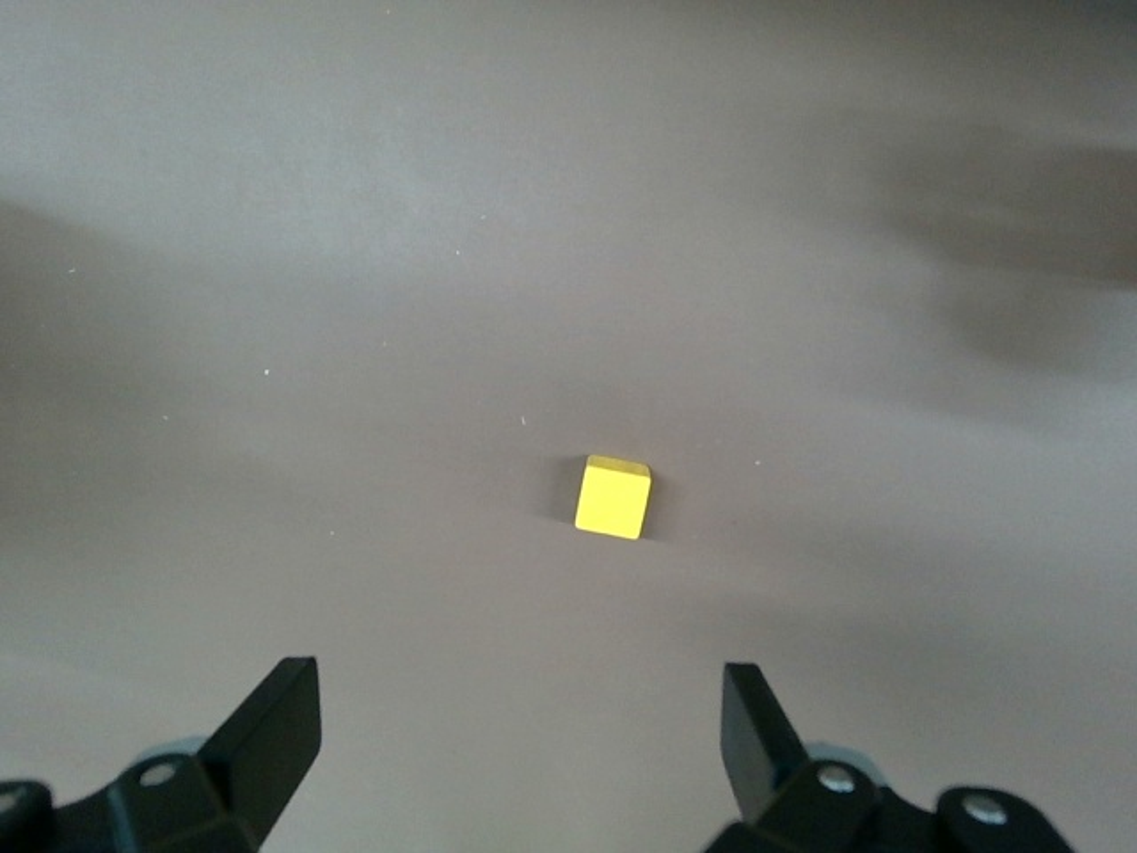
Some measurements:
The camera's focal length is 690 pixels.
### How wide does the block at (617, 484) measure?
Around 4.8 centimetres

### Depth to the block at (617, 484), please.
Around 51.5 centimetres

